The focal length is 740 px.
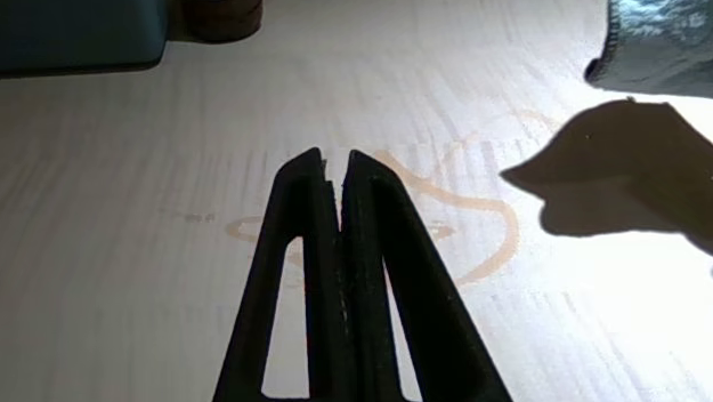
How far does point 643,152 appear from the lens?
467 mm

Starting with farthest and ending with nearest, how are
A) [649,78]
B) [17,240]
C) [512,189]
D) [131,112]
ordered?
[131,112] > [512,189] > [17,240] > [649,78]

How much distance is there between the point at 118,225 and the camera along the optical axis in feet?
1.34

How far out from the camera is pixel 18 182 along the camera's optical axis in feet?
1.44

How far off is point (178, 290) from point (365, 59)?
10.16 inches

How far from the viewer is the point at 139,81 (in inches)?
20.91

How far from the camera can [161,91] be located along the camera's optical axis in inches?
20.45

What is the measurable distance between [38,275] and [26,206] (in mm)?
63

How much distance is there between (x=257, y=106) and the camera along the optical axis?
506 millimetres

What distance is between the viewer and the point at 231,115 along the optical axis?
49.5cm

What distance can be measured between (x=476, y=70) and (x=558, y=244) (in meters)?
0.19

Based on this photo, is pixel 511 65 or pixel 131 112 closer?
pixel 131 112

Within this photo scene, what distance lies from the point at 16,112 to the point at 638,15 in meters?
0.40

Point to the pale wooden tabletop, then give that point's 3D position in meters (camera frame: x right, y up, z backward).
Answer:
[48, 240], at (-0.171, -0.022, -0.398)

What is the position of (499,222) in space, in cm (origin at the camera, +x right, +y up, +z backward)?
(7.6, -1.1, -41.3)

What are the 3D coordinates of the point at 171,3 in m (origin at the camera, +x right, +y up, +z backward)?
(-0.154, 0.163, -0.606)

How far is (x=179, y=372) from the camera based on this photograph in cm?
33.0

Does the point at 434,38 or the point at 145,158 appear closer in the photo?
the point at 145,158
